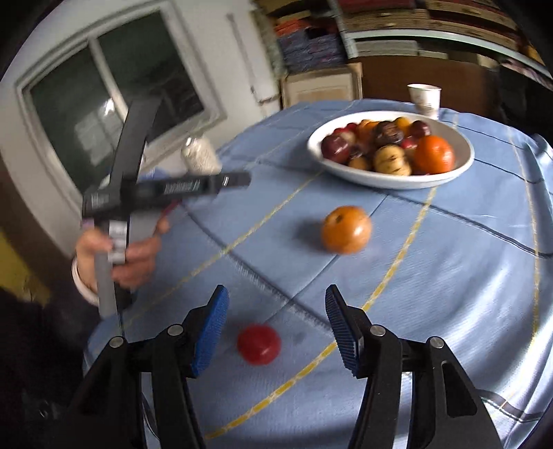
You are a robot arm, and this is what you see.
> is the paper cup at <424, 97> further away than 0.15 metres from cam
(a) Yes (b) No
(a)
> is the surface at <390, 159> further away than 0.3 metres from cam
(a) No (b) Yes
(a)
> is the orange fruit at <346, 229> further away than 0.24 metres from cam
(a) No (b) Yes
(a)
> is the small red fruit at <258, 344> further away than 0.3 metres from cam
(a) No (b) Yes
(a)
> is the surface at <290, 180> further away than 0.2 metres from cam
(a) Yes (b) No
(a)
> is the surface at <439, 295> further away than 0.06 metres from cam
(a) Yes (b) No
(a)
